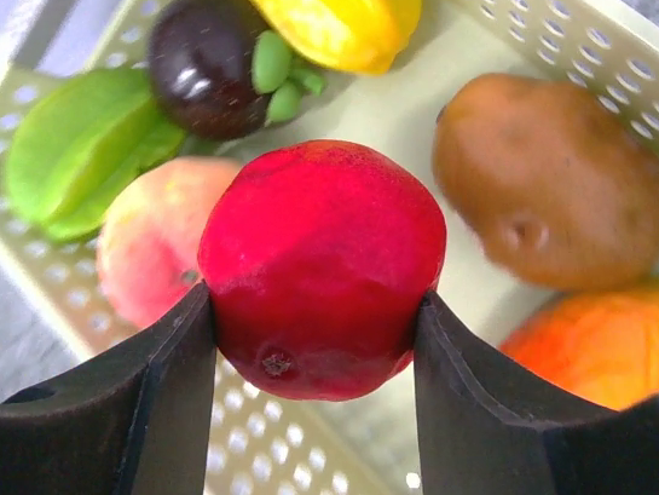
How far back from the lens is the spot at pixel (x=633, y=166)?
[A] 0.169 m
[B] 0.301 m
[C] 0.534 m
A
How far back from the lens is the spot at pixel (x=88, y=150)?
[A] 0.360 m
[B] 0.221 m
[C] 0.587 m
[D] 0.136 m
B
How far back from the lens is the spot at pixel (x=327, y=115)?
[A] 0.146 m
[B] 0.250 m
B
